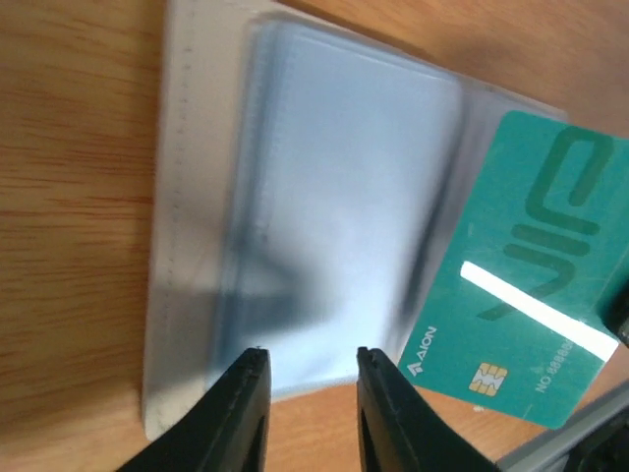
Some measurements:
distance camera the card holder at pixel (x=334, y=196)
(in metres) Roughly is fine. 0.10 m
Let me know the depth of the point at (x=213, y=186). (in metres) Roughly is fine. 0.08 m
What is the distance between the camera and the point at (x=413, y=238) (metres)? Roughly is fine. 0.12 m
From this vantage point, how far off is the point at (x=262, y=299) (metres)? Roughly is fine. 0.10 m
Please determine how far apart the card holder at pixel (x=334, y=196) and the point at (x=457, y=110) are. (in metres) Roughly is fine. 0.05 m
